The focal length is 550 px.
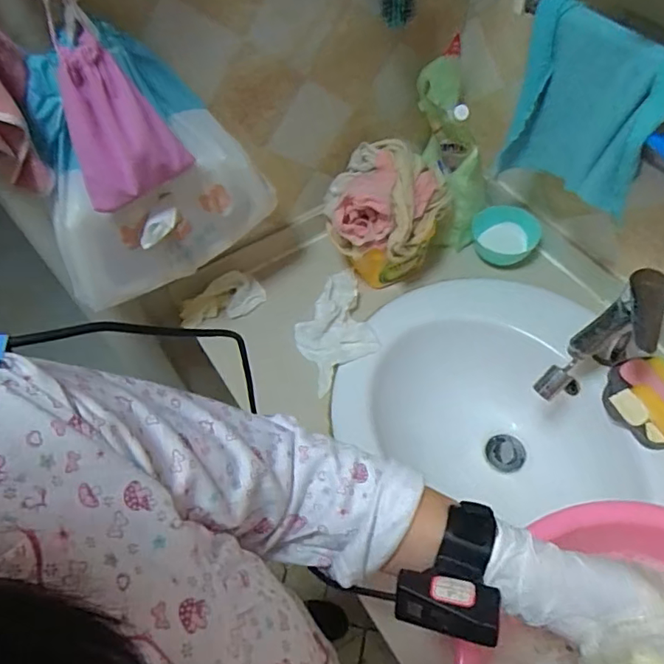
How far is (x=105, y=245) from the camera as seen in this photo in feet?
1.951

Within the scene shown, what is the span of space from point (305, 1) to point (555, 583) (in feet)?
2.059

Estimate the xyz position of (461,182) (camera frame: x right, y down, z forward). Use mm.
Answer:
(182, -211, 770)

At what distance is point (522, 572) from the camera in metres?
0.387

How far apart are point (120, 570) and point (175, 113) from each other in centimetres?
46.0

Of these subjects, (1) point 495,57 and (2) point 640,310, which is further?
(1) point 495,57

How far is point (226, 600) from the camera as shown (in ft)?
0.928

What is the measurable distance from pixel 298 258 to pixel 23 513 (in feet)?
2.337

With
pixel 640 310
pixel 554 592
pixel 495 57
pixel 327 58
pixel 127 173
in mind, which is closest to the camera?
pixel 554 592

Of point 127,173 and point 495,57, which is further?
point 495,57

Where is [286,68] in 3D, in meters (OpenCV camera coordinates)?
(-0.055, -0.320, 0.663)

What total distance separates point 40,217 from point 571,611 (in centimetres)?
62.2

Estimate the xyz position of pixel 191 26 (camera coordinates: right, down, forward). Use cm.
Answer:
(-15.0, -32.6, 58.3)

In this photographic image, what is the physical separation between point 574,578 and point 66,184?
1.844 feet

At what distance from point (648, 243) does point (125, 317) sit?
30.06 inches

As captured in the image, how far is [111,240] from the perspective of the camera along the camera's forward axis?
0.593 m

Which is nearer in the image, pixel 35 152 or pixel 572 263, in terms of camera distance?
pixel 35 152

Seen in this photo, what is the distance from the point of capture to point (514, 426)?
2.708ft

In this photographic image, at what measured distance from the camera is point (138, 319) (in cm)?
87.1

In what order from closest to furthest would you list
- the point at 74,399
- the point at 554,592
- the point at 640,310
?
the point at 74,399 → the point at 554,592 → the point at 640,310

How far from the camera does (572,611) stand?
378 mm

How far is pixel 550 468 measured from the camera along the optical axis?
810 millimetres

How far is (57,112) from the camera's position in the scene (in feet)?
1.668
